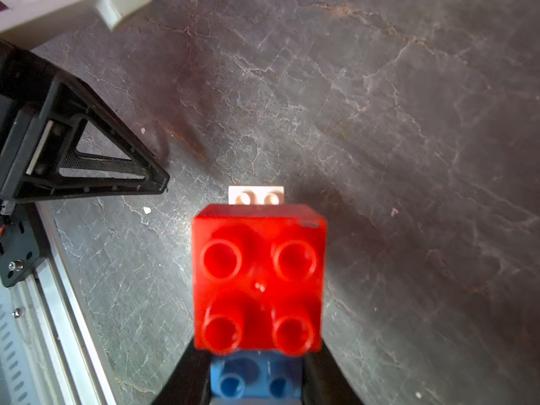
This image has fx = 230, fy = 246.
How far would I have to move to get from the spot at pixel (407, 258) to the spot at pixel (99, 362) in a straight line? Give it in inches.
roughly 11.5 inches
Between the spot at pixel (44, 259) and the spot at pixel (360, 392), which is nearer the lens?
I'd say the spot at pixel (360, 392).
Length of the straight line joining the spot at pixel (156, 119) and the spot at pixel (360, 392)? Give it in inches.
My estimate is 11.1 inches.
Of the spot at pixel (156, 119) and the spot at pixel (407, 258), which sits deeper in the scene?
It would be the spot at pixel (156, 119).
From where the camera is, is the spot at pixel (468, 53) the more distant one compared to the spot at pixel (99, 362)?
no
